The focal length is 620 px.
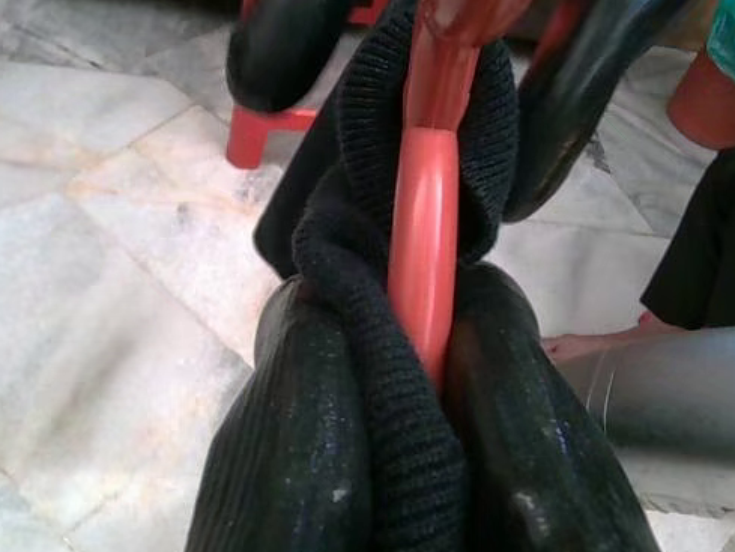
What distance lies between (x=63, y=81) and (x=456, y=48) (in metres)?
1.119

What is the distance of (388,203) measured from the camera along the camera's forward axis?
0.278 feet

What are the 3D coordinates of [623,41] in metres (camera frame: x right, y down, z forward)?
(0.035, -0.032, 0.083)

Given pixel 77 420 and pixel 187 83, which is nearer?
pixel 77 420

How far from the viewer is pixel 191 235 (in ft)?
3.028

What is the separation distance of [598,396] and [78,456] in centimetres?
64.5

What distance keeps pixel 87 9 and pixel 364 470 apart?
4.221 feet

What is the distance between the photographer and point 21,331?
30.97 inches

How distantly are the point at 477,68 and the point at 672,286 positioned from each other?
77.1 centimetres

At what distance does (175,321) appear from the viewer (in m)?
0.851

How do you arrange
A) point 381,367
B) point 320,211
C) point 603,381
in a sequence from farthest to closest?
1. point 603,381
2. point 320,211
3. point 381,367

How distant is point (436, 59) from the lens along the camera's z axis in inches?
2.83

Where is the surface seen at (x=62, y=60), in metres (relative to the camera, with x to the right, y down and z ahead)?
(-0.536, -0.378, 1.031)

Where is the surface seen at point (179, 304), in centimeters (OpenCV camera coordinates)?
(-27.1, 4.1, 86.5)

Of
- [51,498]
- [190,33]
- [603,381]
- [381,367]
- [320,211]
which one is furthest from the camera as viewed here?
[190,33]

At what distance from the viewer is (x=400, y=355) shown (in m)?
0.066

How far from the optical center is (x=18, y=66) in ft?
3.288

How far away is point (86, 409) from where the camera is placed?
0.760 metres

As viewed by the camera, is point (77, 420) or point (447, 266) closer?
point (447, 266)

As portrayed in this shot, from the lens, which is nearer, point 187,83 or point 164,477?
point 164,477

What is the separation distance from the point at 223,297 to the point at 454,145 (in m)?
0.843

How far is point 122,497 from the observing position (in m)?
0.723

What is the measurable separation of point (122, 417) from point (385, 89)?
78.0cm
